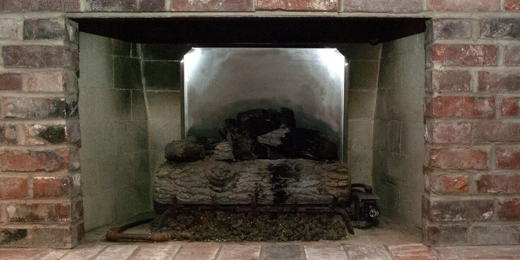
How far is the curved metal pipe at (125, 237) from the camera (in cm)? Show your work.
Opposite edges: (105, 235), (170, 235)
Real span: about 37.7 cm
Span in the image = 170 - 105 = 65 px
Focal length: about 440 px
Distance from the camera = focal length * real span / span in the image = 440 * 37.7 / 65 = 255.2 cm
